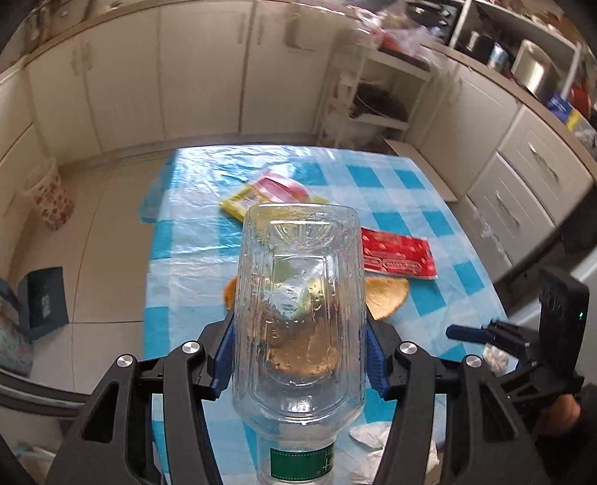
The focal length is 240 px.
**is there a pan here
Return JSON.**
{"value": true}

